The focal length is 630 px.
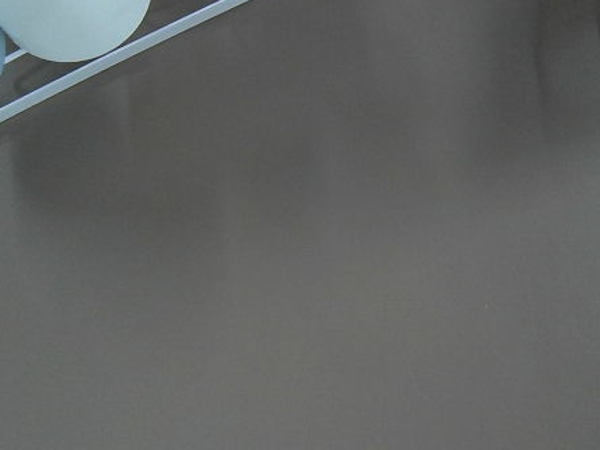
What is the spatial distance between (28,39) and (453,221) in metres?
0.250

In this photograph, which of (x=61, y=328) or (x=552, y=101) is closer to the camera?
(x=61, y=328)

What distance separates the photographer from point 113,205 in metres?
0.376

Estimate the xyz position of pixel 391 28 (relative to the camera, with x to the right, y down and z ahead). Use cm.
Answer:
(5.8, -12.3, 39.2)

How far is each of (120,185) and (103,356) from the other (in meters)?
0.101

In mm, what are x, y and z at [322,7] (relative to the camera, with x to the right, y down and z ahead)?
(14, -136, 392)

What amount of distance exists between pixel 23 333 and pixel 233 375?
12.3 centimetres

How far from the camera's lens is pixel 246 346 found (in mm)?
372

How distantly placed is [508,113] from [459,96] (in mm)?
34

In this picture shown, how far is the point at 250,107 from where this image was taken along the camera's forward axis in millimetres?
385

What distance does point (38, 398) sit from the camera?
365 millimetres

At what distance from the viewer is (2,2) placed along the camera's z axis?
25.3 cm

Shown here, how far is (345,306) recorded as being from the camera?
14.83 inches

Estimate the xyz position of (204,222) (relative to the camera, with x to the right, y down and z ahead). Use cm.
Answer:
(-5.7, -0.1, 37.8)

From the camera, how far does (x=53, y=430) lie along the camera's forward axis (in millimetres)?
364

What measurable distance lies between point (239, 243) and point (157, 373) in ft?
0.294

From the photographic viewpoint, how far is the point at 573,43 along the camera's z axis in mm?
397

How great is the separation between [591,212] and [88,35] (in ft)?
1.004

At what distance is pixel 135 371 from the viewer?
369 millimetres
